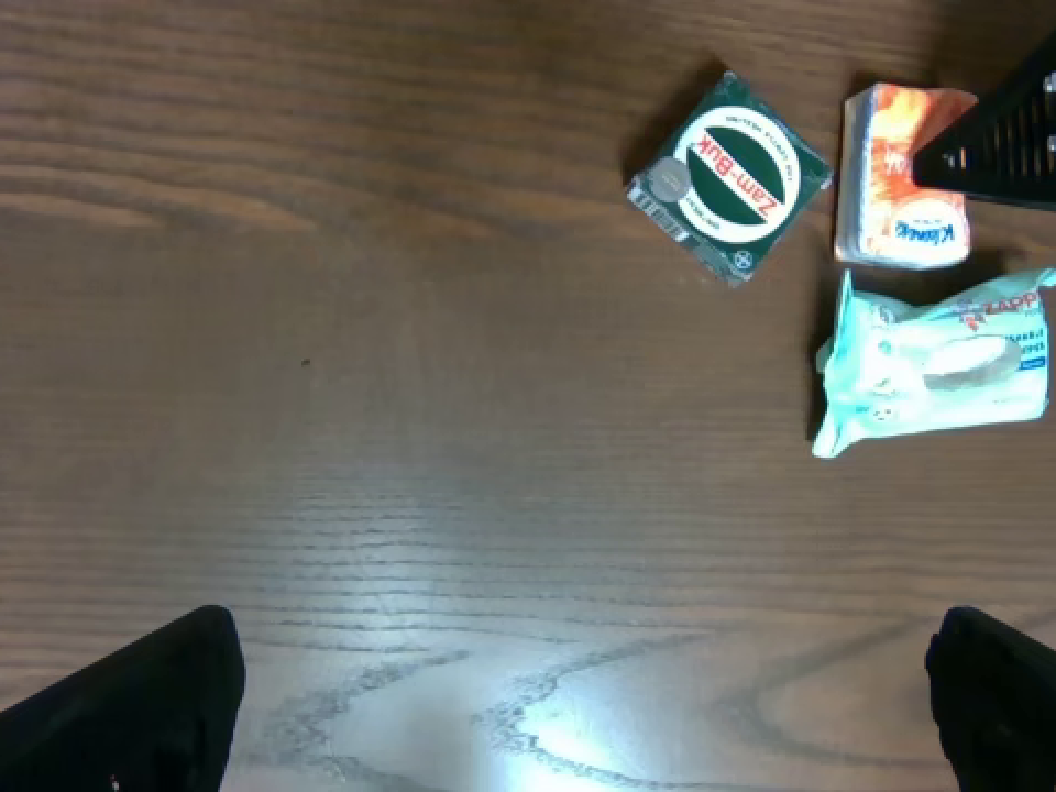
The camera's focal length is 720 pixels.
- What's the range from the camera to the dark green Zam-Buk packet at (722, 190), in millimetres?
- approx. 297 mm
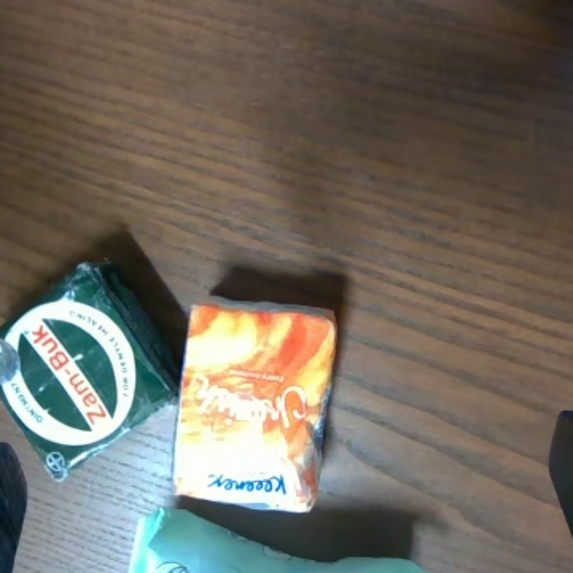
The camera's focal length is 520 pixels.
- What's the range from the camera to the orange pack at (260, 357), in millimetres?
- approx. 182 mm
